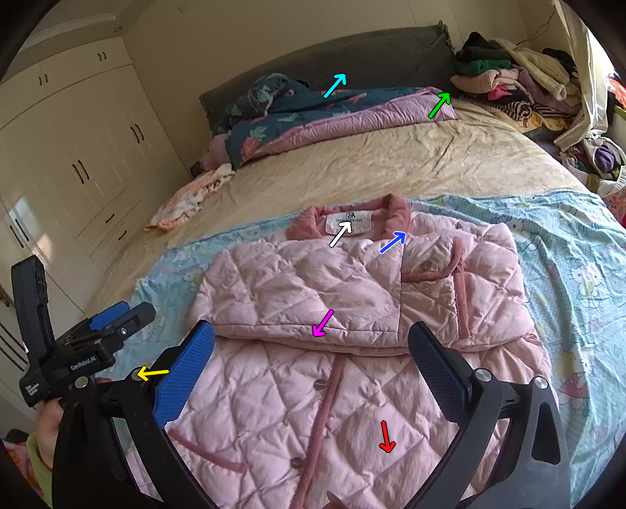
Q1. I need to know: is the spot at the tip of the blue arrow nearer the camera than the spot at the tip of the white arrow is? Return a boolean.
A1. true

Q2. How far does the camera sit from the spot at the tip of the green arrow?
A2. Its depth is about 1247 mm.

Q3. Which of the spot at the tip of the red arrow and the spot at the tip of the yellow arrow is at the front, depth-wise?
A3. The spot at the tip of the yellow arrow is the nearer one.

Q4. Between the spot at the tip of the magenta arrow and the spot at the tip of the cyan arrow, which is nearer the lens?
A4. The closer one is the spot at the tip of the magenta arrow.

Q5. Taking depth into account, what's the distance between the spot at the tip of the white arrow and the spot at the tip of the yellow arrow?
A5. Straight line: 429 mm.

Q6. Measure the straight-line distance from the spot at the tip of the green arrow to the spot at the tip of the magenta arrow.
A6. About 1904 mm apart.

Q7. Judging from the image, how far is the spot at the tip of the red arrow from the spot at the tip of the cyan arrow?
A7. About 1951 mm, straight-line.

